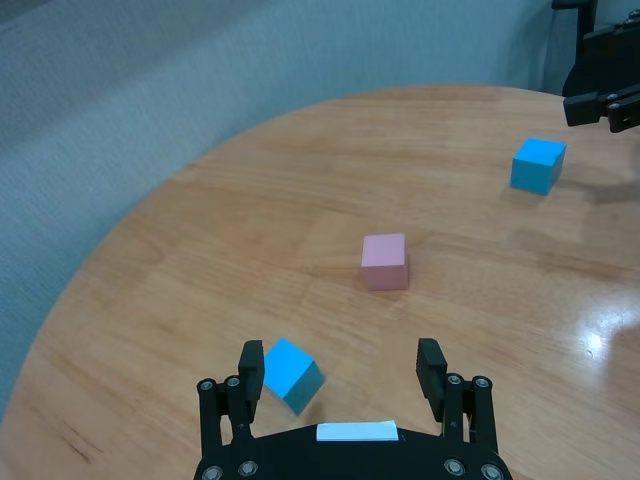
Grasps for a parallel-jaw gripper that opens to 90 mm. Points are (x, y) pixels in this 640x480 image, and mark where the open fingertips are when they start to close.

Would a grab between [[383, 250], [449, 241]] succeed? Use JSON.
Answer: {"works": false, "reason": "finger_hits_object"}

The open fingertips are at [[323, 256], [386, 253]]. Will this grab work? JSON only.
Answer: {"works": false, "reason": "finger_hits_object"}

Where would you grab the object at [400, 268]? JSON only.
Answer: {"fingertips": [[354, 271], [423, 267]]}

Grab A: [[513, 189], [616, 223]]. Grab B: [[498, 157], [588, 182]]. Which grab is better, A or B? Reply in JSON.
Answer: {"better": "B", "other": "finger_hits_object"}

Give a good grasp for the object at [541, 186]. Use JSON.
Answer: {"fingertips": [[504, 167], [571, 182]]}

